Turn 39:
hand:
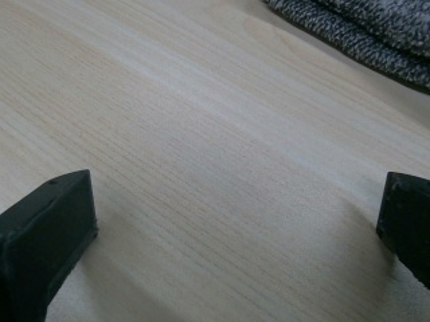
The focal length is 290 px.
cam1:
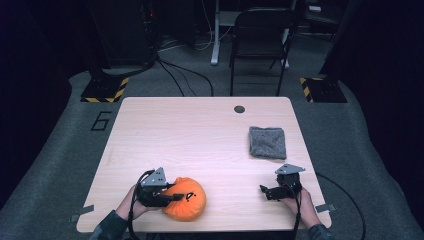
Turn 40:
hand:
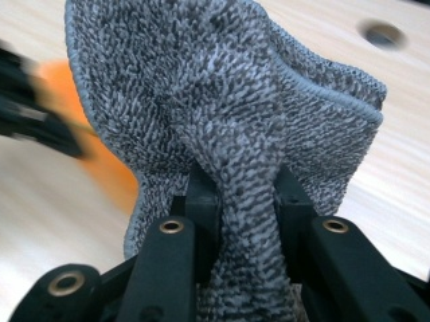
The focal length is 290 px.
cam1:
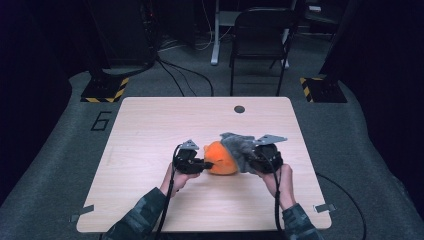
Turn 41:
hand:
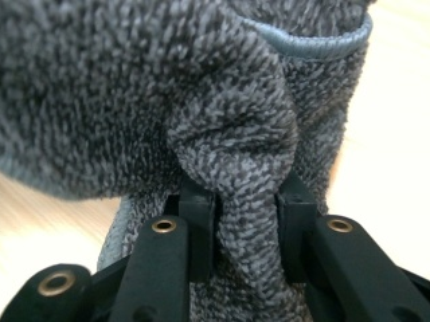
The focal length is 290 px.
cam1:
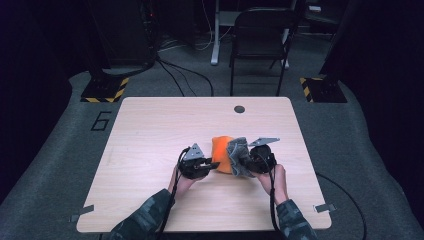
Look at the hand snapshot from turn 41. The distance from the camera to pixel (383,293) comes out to 5.0 cm.
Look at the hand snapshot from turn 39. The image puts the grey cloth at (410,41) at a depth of 11.6 cm.
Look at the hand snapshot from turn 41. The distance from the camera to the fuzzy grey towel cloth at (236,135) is 7.7 cm.
